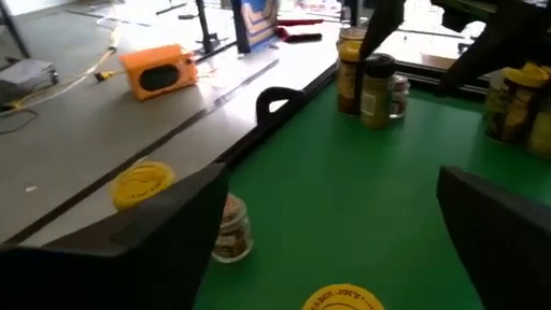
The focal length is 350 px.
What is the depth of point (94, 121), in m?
2.106
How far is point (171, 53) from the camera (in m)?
2.431
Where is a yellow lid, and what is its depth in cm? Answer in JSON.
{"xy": [146, 179], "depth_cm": 28.3}
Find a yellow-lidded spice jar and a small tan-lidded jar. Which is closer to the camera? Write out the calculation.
Yellow-lidded spice jar: pixel (353, 34), depth ≈ 54.9 cm
Small tan-lidded jar: pixel (232, 245), depth ≈ 32.7 cm
Compare the depths: 32.7 < 54.9
Closer to the camera: small tan-lidded jar
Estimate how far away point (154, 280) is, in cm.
6.5
